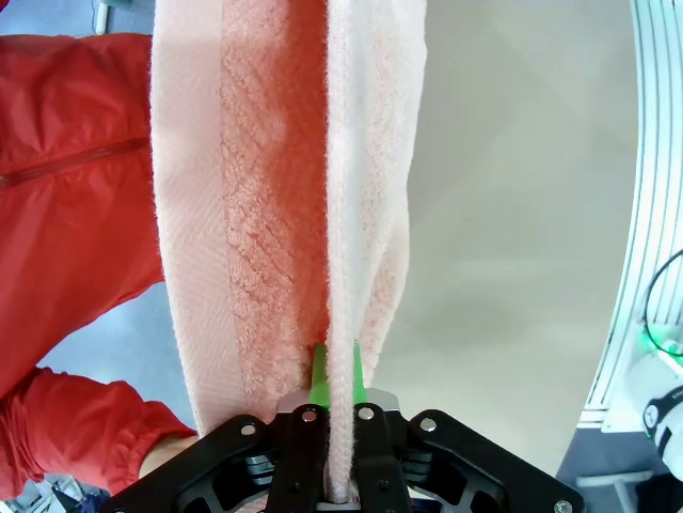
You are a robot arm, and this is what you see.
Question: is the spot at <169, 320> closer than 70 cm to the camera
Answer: no

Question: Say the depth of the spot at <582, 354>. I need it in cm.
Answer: 44.8 cm

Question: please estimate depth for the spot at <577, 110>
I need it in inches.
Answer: 14.6 in

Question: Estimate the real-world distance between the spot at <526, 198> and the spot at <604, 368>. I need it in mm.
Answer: 414 mm

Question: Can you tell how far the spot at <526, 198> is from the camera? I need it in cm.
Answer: 41.6 cm

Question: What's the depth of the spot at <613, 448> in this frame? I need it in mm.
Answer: 1477 mm

